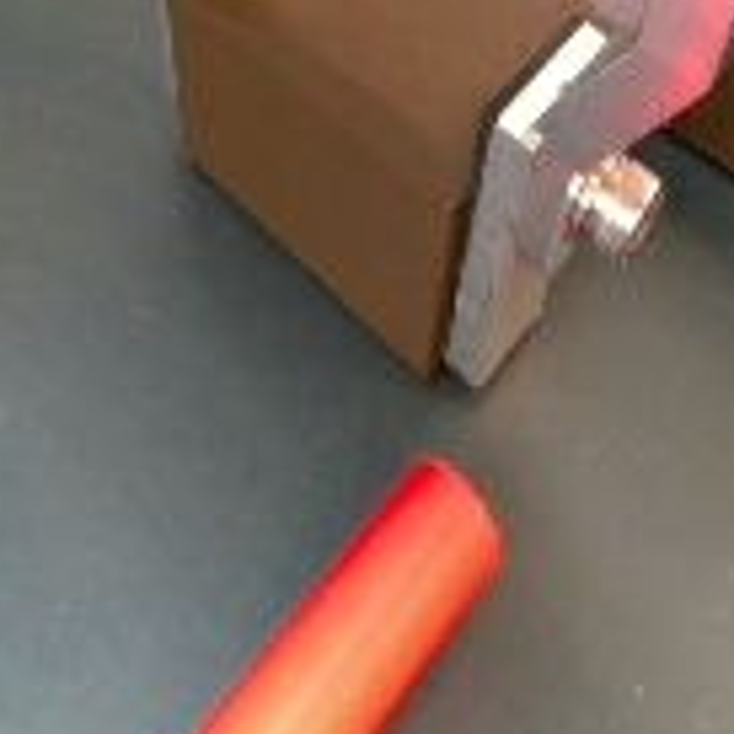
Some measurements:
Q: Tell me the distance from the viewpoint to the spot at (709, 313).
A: 0.151 meters
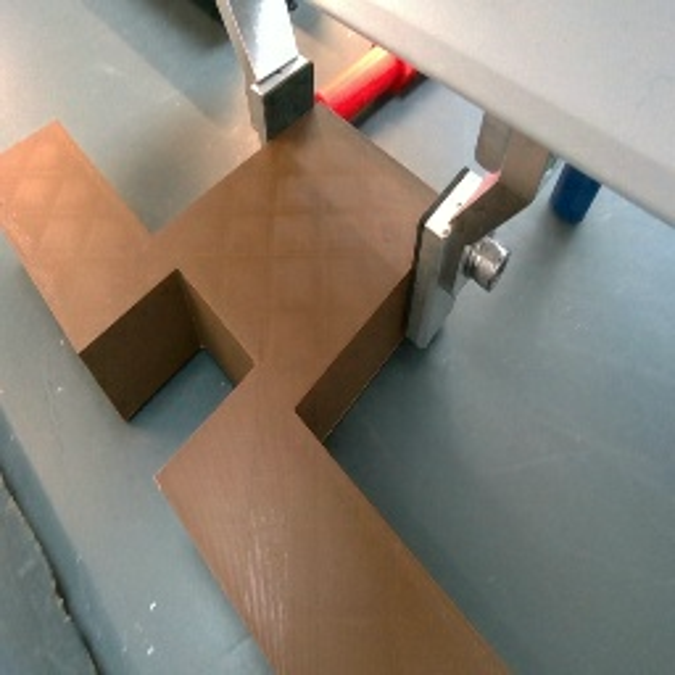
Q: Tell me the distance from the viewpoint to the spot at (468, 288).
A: 0.154 meters
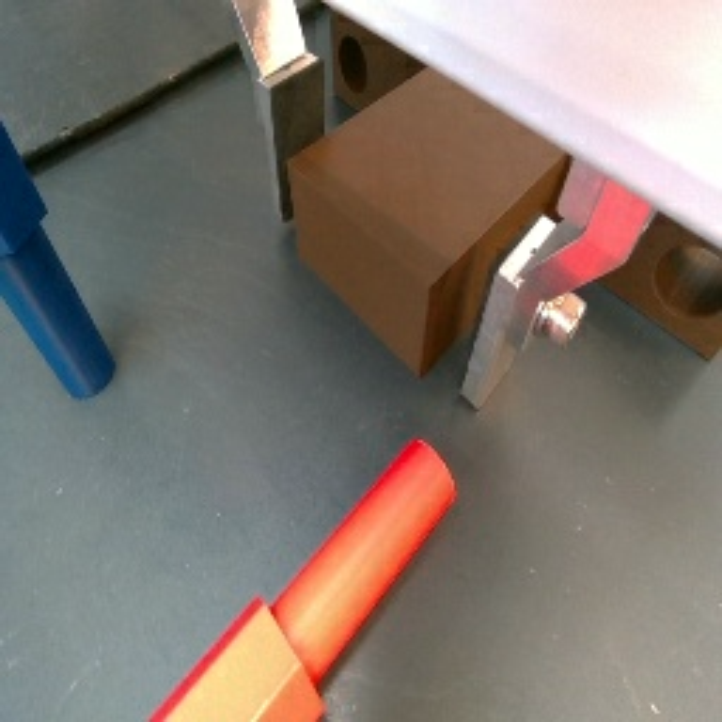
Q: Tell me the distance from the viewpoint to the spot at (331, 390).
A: 0.135 meters
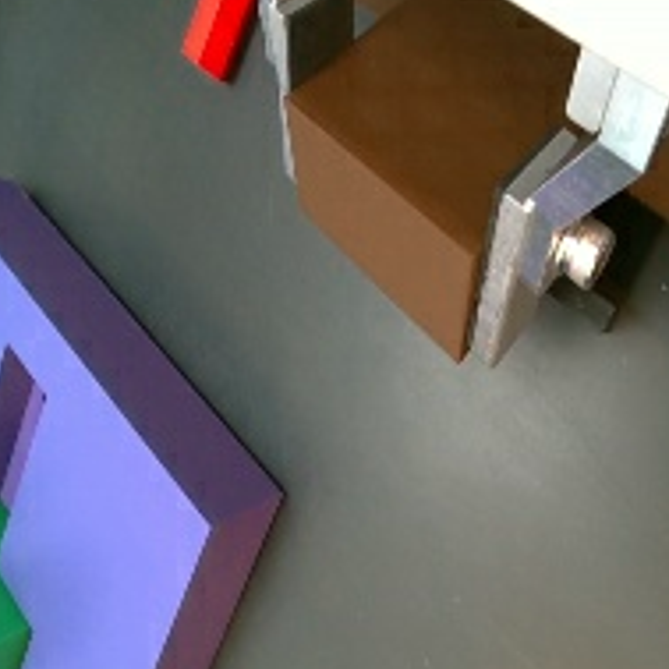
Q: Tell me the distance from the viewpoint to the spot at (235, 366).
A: 0.272 meters
